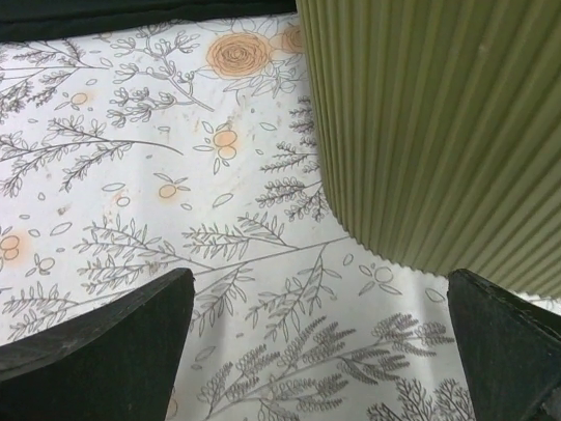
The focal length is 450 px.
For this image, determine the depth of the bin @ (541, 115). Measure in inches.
Roughly 4.2 in from the viewpoint.

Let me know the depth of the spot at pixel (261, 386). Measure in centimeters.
About 18.3 cm.

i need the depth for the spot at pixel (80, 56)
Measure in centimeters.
I'd say 29.2 cm.

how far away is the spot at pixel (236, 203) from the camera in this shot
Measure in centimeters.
That's 22.8 cm.

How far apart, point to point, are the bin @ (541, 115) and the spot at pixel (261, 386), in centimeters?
About 14.2 cm, straight-line.

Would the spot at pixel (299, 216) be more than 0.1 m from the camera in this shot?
Yes.

